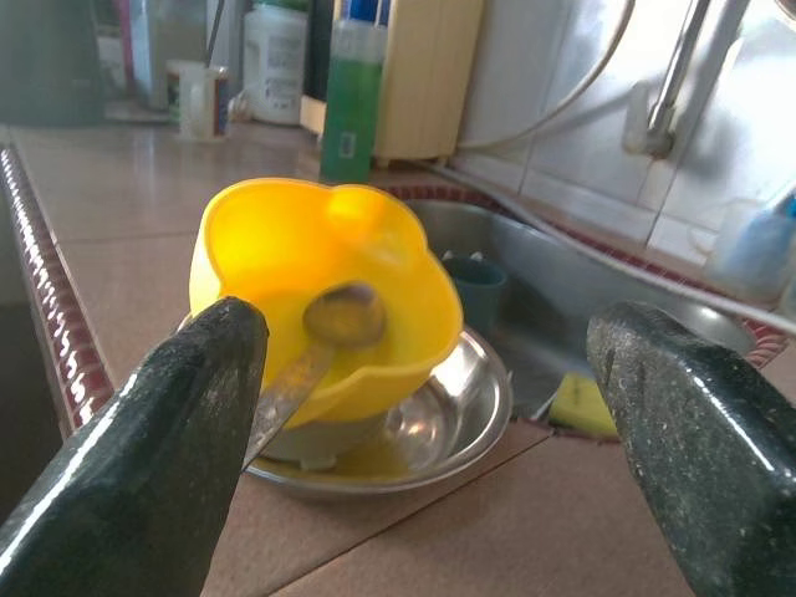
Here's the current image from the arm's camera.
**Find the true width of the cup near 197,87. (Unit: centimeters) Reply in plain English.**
The real-world width of the cup near 197,87 is close to 7.4 centimeters.

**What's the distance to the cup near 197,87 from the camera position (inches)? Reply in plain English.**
The cup near 197,87 sits 25.0 inches from the camera.

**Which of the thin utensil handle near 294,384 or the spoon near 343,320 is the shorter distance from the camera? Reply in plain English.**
Between the thin utensil handle near 294,384 and the spoon near 343,320, the one more in the foreground is the thin utensil handle.

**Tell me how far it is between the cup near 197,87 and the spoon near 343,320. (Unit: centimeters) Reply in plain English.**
The vector from the cup near 197,87 to the spoon near 343,320 has a length of 55.1 centimeters.

